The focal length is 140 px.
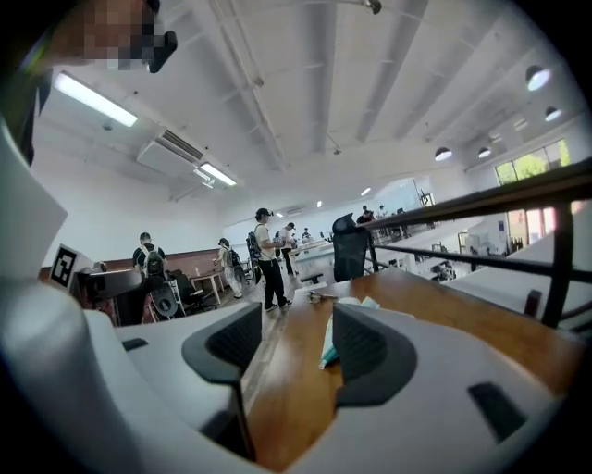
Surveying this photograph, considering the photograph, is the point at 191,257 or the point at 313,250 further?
the point at 191,257

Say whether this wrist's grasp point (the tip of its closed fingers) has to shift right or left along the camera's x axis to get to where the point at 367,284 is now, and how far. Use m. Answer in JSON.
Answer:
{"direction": "right", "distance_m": 0.364}

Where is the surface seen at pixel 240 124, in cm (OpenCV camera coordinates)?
(-109.9, -213.7, 220.7)

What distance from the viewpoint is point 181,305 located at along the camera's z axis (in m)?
2.046

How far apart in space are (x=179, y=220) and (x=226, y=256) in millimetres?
1597

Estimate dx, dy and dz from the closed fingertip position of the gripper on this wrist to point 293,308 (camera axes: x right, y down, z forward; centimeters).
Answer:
(-0.3, 29.2, 47.9)

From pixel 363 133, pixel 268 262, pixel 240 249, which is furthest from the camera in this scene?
pixel 240 249

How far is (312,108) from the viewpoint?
237.6 cm

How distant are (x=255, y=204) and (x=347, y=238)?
3754 mm

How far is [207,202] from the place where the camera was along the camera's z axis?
4179mm

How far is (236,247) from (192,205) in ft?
6.788

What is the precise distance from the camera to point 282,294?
7.289ft

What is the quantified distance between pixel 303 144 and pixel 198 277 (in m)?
4.456

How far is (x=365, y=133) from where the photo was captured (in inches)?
133.06

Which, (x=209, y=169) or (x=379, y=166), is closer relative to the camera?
(x=209, y=169)

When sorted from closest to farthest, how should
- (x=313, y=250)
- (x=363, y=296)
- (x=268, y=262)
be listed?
(x=363, y=296) < (x=268, y=262) < (x=313, y=250)

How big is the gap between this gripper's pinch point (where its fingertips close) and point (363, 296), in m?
0.553

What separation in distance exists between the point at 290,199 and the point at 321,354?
426.0cm

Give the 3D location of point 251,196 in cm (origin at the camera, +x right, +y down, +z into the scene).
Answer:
(-148.0, -120.2, 437.7)

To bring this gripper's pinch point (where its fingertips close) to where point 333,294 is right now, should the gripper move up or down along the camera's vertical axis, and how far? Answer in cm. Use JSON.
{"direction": "down", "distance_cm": 24.6}

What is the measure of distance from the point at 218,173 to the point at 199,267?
246.7cm

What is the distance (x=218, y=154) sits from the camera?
2.729 metres

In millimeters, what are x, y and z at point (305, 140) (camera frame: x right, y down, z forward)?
(266, -2532, 3363)

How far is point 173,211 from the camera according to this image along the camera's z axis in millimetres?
2832

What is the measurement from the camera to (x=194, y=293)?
7.697 ft

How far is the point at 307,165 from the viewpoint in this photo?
4160 millimetres

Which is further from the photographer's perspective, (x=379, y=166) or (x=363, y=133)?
(x=379, y=166)
